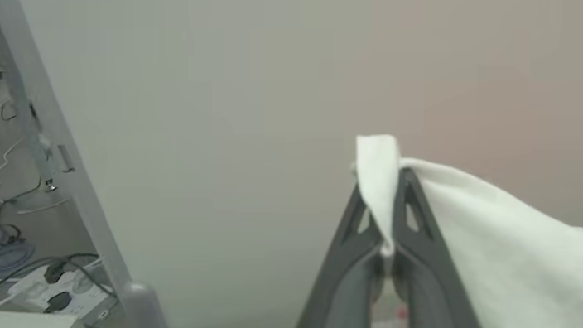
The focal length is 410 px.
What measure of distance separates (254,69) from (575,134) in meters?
0.388

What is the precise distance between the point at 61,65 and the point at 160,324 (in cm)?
38.4

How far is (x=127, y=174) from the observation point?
512 mm

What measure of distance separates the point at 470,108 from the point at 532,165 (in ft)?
0.397

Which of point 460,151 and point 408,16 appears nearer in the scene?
point 408,16

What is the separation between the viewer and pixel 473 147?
457 millimetres

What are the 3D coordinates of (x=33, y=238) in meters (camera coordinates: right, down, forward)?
(-0.673, 0.195, 1.197)

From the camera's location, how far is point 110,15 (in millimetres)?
419

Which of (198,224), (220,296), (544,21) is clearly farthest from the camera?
(220,296)

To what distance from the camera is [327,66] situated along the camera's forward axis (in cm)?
42.4

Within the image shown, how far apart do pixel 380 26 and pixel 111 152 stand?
0.332 meters

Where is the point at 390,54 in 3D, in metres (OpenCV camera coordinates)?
(0.103, -0.116, 0.411)

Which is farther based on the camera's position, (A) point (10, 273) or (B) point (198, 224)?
(A) point (10, 273)

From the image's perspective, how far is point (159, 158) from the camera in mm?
498

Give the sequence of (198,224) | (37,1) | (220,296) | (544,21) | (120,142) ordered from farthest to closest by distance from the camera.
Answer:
(220,296)
(198,224)
(120,142)
(37,1)
(544,21)

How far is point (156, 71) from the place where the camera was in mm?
444

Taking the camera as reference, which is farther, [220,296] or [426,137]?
[220,296]

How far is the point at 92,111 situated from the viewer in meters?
0.474

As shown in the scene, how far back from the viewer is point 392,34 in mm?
401

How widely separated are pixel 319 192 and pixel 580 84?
0.335 m

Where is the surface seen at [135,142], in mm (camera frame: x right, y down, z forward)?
(-171, -24, 490)

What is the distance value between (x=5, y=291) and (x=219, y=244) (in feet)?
2.331

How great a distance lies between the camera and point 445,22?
1.279 feet
